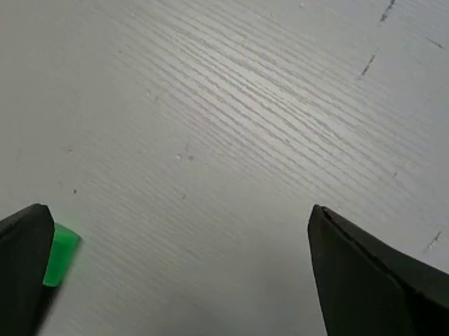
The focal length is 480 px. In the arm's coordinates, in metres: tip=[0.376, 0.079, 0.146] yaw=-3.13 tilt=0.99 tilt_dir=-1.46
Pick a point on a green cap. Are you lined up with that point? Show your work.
Green cap: at (63, 255)
Spot straight below the gripper: (221, 215)
Gap right in the picture ≈ -0.091 m
Gap up in the picture ≈ -0.025 m
Picture right, in the arm's axes = (cos(yaw), sin(yaw)) = (cos(-3.13), sin(-3.13)) = (-1.000, -0.012)
Picture up, in the arm's axes = (-sin(yaw), cos(yaw)) = (0.012, -1.000)
Move = gap right × picture right + gap up × picture up = -0.091 × (-1.000, -0.012) + (-0.025) × (0.012, -1.000) = (0.091, 0.026) m
Goal = tip + move = (0.376, 0.079) + (0.091, 0.026) = (0.467, 0.105) m
Length of the move = √(0.091² + 0.026²) = 0.095 m
Lined up (within 0.02 m)? 0.095 ≥ 0.02, so no
